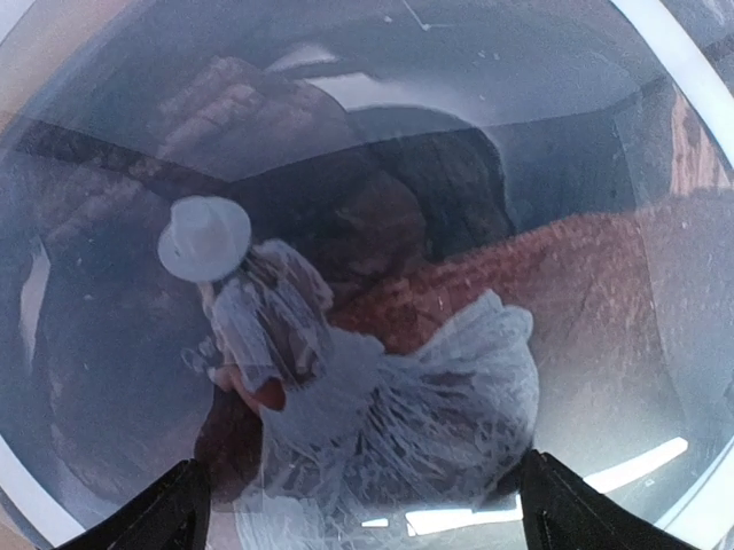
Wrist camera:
### Please verify whether the lens is less than 6 cm from the spot at pixel 614,258.
[A] No [B] Yes
[A] No

### How far is the spot at pixel 184,469 from me, looking through this camera?
[A] 4 cm [B] 18 cm [C] 8 cm
[C] 8 cm

### Looking at this photo, what's the depth of the spot at pixel 173,60?
[A] 9 cm [B] 6 cm
[A] 9 cm

### the depth at the spot at pixel 462,64?
[A] 3 cm [B] 9 cm [C] 5 cm
[B] 9 cm

### Kindly provide the distance between the spot at pixel 462,64 and the spot at pixel 184,469.
[A] 24 cm [B] 47 cm [C] 12 cm
[C] 12 cm

### Determine the distance from the spot at pixel 693,319 to the spot at pixel 614,258.
[A] 4 cm [B] 2 cm
[A] 4 cm

### Let me check the distance from the spot at pixel 678,150 to the spot at pixel 173,60.
[A] 7 cm [B] 3 cm [C] 15 cm
[C] 15 cm

### Depth of the spot at pixel 693,319 from the viewer?
[A] 6 cm [B] 14 cm [C] 4 cm [D] 9 cm
[D] 9 cm

